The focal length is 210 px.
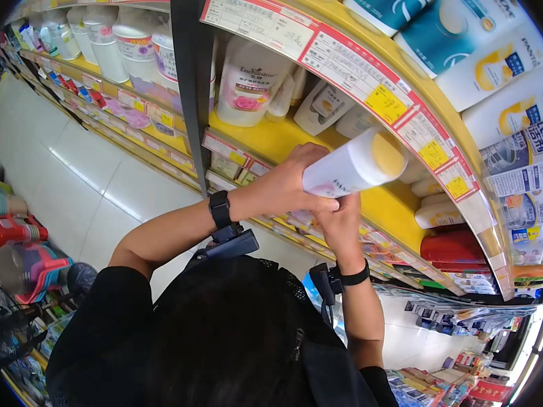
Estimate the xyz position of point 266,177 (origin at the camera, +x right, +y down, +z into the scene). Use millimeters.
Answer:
(-6, -34, 273)

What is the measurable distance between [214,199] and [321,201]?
0.461 feet

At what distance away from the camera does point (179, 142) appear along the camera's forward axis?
535 mm

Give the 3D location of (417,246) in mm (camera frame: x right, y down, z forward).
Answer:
(392, 116, 450)

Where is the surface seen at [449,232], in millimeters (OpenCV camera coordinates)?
(499, 84, 422)

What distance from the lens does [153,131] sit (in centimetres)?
51.9

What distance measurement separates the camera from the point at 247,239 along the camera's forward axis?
10.49 inches

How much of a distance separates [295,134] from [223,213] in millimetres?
213

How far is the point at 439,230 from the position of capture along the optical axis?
18.02 inches

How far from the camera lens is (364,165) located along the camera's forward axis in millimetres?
173

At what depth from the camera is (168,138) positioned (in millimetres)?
532

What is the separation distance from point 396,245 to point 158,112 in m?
0.592

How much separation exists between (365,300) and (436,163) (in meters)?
0.252

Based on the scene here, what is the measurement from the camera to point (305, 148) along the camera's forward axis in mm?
287

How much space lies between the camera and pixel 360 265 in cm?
29.2

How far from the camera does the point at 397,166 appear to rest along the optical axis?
17.0cm

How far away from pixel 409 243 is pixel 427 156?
1.291ft
